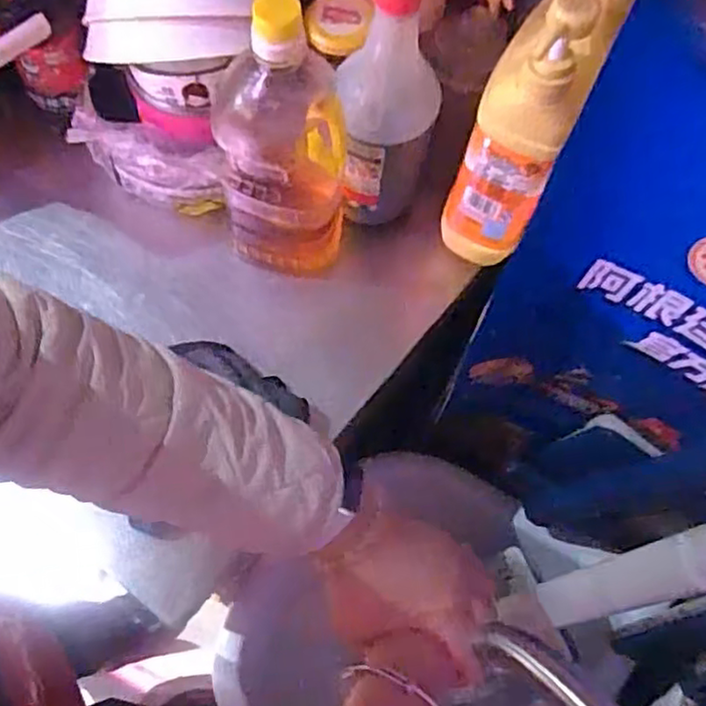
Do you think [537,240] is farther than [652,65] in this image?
Yes

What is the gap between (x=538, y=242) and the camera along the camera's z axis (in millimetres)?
475

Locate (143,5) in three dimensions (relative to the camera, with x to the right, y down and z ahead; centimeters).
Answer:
(-15.5, -24.4, 51.7)

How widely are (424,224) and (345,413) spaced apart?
0.620ft

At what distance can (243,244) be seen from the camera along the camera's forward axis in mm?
611

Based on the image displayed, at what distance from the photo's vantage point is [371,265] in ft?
2.096

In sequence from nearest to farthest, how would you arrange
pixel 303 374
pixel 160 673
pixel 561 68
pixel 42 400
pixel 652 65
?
pixel 42 400
pixel 652 65
pixel 561 68
pixel 303 374
pixel 160 673

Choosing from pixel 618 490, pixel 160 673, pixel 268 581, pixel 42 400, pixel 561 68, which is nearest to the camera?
pixel 42 400

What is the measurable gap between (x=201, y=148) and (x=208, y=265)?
0.322ft

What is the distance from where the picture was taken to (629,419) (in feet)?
1.923

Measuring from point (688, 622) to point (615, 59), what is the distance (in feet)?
1.424

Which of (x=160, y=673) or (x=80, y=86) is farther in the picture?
(x=160, y=673)

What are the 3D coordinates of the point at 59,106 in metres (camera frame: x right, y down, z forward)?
(-0.282, -0.226, 0.656)

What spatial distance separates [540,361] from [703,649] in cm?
26.8

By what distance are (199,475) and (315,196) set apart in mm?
273

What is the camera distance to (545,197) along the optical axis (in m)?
0.450

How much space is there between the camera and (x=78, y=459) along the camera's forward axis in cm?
33.9

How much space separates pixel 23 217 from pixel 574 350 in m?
0.502

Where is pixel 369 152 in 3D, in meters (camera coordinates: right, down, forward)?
(0.009, -0.150, 0.558)

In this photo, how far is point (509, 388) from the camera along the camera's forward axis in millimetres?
621

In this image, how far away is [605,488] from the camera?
0.674 meters

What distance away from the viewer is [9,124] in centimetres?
70.6

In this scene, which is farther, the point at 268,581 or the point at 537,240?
the point at 268,581
